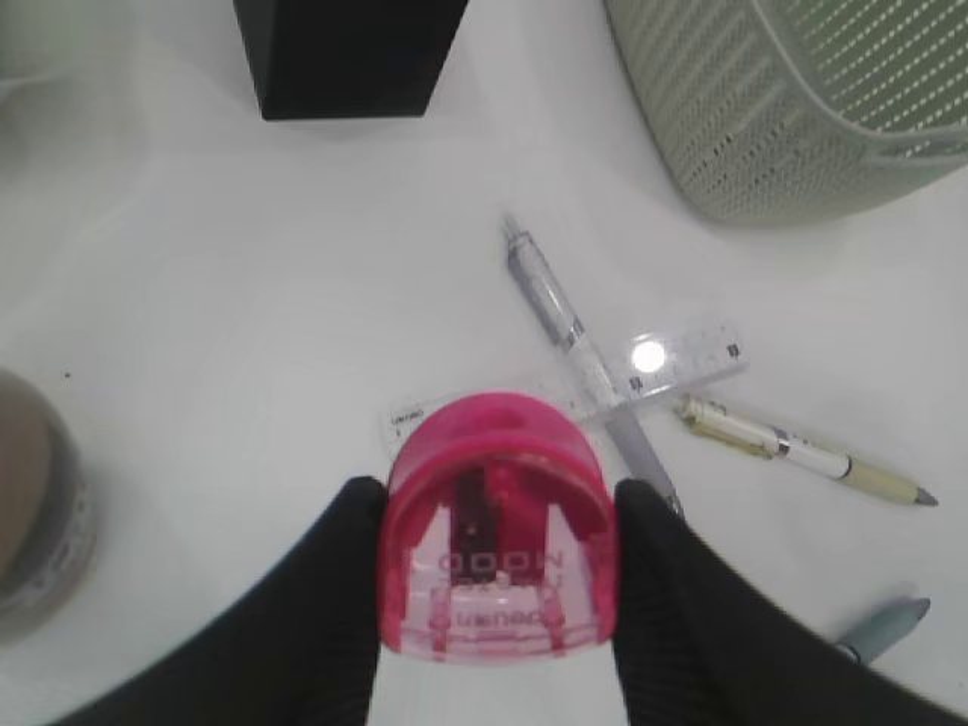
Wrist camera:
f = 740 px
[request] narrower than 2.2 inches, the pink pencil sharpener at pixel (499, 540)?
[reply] yes
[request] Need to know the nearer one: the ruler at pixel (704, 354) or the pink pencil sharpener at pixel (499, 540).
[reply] the pink pencil sharpener
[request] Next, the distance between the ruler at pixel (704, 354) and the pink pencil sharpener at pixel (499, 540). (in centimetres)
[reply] 24.0 centimetres
